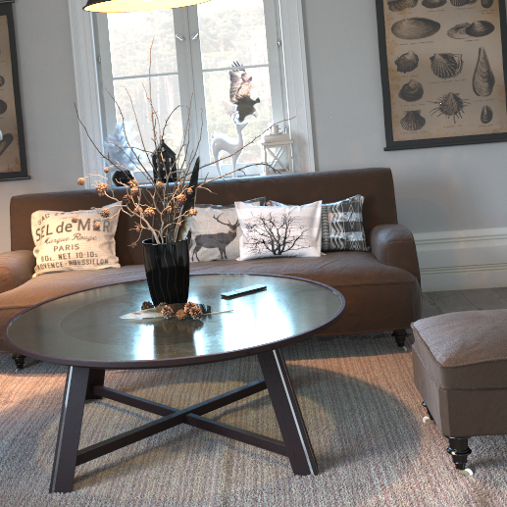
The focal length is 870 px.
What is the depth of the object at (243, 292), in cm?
354.2
